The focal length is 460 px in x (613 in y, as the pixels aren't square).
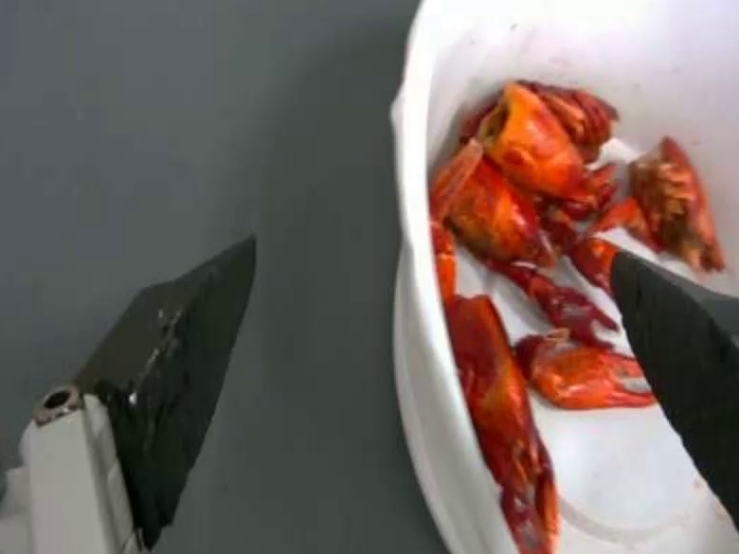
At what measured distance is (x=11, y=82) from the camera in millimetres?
191

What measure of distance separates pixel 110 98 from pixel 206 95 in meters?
0.038

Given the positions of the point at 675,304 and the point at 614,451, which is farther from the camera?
the point at 614,451

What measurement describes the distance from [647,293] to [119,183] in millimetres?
188

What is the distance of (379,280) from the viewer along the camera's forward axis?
19.9 centimetres

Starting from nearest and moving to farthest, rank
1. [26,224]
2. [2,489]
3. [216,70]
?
[2,489], [26,224], [216,70]

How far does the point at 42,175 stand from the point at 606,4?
23.0 centimetres

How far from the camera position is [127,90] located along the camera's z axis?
20.0 centimetres

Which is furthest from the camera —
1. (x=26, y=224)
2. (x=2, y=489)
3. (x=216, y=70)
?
(x=216, y=70)

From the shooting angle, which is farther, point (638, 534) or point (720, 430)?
point (638, 534)

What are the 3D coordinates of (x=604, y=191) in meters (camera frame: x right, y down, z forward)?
(0.103, -0.028, 0.194)

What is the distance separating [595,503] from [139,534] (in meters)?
0.168

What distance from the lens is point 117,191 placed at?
0.187m

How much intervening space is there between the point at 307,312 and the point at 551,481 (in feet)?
0.338

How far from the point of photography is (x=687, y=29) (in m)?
0.182

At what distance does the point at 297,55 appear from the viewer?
0.732 ft

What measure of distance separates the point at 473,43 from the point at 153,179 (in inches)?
5.22

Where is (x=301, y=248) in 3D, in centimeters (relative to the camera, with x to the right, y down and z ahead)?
(-2.8, -0.9, 19.7)

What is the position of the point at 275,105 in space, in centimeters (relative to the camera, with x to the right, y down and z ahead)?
(-4.3, -5.9, 21.3)

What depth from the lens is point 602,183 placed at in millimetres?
195

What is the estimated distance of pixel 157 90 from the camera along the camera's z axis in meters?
0.203

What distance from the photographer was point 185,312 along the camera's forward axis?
95 millimetres

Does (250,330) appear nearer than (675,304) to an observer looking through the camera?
No
